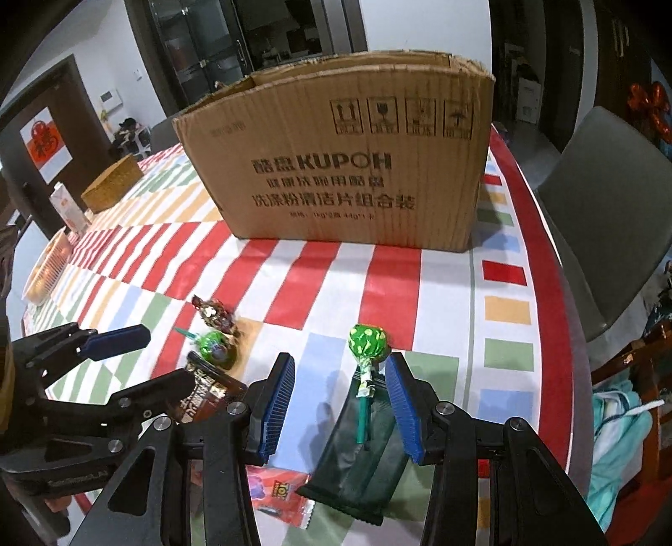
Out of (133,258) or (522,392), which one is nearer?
(522,392)

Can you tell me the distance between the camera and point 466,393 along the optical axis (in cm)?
14.3

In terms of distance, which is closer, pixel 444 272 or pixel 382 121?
pixel 382 121

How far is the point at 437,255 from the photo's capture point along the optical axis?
0.208 meters

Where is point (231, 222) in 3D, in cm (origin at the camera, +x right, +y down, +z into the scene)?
(-11.1, -6.8, 24.2)

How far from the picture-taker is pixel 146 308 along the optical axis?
236mm

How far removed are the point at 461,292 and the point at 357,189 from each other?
11.0 centimetres

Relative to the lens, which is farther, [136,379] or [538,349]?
[136,379]

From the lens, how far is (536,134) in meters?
1.868

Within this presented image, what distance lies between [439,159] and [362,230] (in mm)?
92

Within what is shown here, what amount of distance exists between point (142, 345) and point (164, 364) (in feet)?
0.168

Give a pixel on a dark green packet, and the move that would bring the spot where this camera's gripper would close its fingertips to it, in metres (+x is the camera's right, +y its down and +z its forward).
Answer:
(361,453), offset (0.011, 0.057, -0.004)

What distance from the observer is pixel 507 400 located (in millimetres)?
133

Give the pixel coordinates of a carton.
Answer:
(66, 208)

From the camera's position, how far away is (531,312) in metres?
0.162

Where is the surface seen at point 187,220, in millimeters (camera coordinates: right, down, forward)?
(-223, -101, 323)

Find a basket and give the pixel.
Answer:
(46,269)

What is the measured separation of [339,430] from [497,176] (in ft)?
1.080

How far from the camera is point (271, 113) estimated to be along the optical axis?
5.25 inches

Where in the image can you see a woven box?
(111,182)

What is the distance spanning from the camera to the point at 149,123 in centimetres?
138.8
